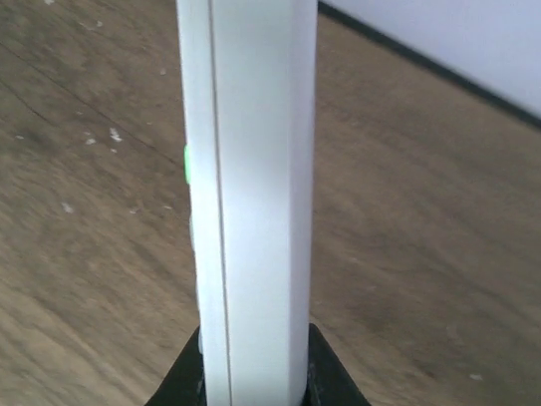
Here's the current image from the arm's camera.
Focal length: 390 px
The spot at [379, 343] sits 10.2 in from the camera.
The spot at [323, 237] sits 11.4 in from the camera.
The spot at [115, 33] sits 14.5 in from the camera.
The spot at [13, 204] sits 11.2 in from the camera.
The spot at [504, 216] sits 12.1 in from the camera.
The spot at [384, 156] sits 12.9 in from the camera.
